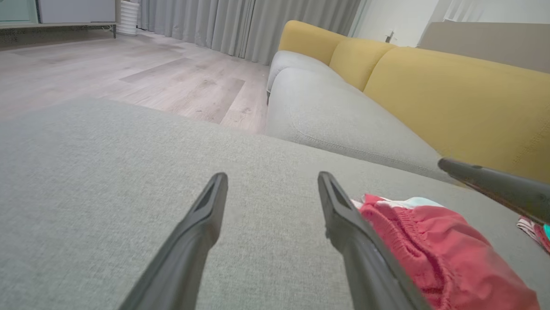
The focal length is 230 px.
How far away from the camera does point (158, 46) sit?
263.0 centimetres

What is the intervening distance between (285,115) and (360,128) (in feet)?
0.779

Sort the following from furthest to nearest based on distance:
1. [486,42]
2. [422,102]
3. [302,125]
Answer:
[486,42]
[422,102]
[302,125]

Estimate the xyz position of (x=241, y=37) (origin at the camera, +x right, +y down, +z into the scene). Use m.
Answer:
(-0.499, -1.734, 3.390)

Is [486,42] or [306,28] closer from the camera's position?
[486,42]

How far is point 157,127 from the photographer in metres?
0.347

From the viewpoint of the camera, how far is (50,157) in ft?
0.767

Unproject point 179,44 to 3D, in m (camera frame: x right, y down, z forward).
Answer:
(-1.278, -1.479, 3.044)

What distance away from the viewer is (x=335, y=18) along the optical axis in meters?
3.297

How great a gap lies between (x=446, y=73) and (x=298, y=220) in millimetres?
1025

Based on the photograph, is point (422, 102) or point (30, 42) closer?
point (422, 102)

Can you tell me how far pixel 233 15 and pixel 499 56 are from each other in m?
3.167

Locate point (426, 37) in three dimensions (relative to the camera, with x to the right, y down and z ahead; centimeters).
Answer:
(106.0, -82.7, 159.7)

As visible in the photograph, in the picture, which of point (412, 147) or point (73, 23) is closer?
point (412, 147)

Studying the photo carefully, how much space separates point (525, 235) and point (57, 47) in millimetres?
2635

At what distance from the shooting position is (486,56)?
109.2 cm

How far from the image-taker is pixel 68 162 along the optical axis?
0.762ft

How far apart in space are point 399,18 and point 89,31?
3126 mm

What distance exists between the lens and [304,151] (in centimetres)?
42.1

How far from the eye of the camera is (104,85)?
1305 millimetres

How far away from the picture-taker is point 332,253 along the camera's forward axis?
21.7 cm

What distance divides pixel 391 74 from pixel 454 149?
695 millimetres

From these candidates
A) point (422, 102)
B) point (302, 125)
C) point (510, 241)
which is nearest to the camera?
point (510, 241)
